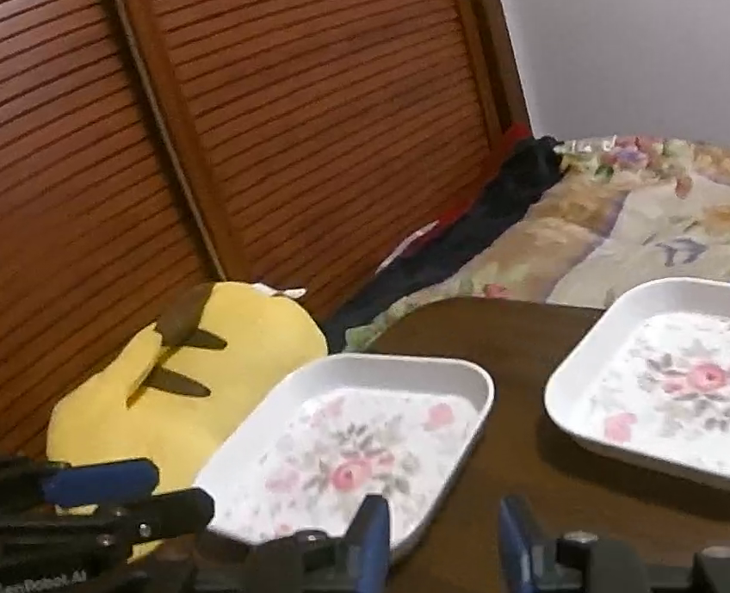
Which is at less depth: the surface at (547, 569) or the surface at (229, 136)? the surface at (547, 569)
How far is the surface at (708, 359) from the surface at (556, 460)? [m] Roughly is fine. 0.10 meters
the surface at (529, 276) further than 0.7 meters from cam yes
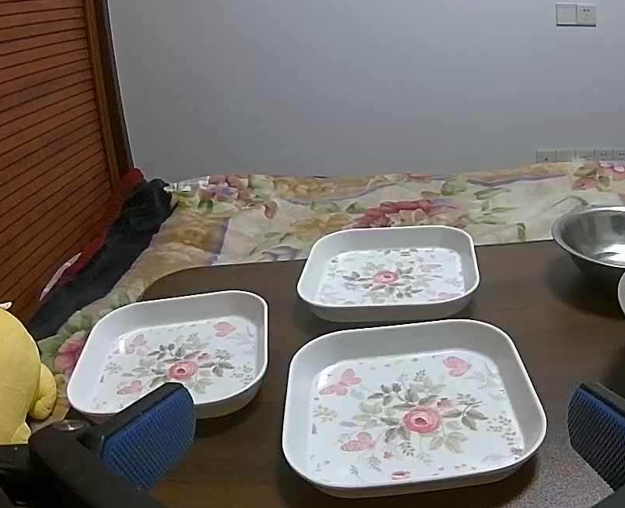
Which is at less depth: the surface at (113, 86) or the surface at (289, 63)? the surface at (113, 86)
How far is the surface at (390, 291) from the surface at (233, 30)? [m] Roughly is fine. 1.87 meters
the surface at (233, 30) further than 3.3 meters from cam no
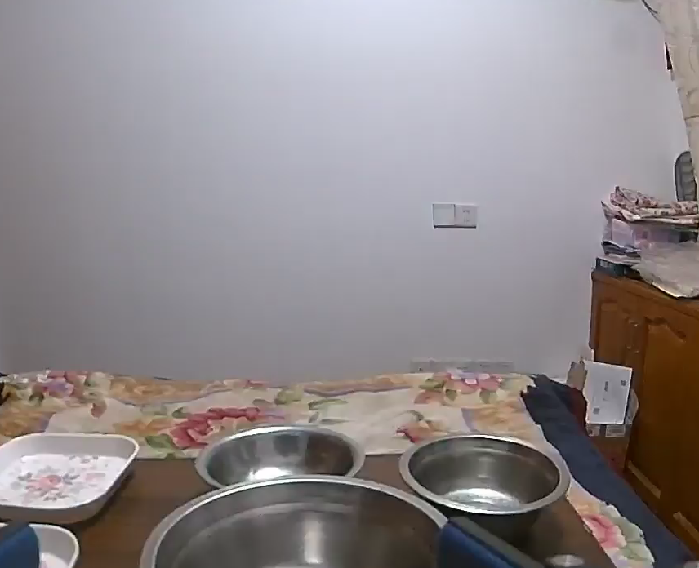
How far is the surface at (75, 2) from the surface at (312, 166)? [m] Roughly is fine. 1.14 meters
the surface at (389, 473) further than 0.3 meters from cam yes
